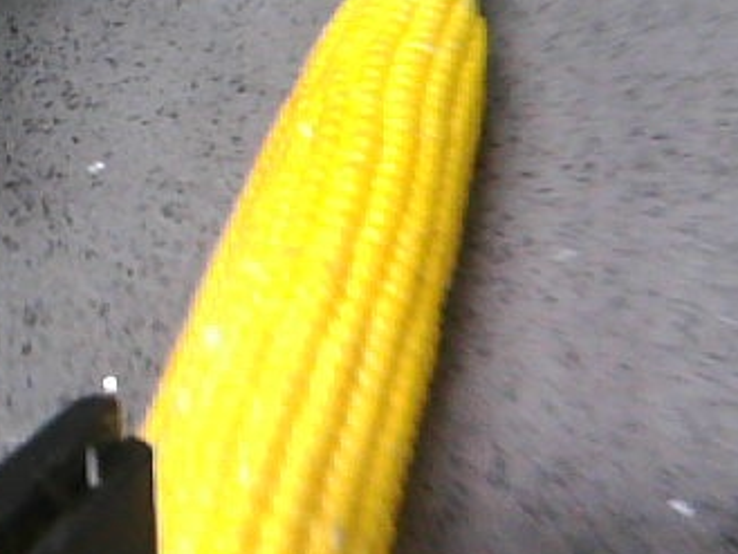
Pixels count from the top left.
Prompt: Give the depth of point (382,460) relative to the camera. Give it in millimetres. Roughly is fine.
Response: 213 millimetres.

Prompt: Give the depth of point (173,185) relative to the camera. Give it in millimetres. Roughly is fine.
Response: 286 millimetres.

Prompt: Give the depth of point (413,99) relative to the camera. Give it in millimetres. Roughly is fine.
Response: 242 millimetres.

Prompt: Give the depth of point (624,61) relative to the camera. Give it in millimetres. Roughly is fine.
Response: 287 millimetres.

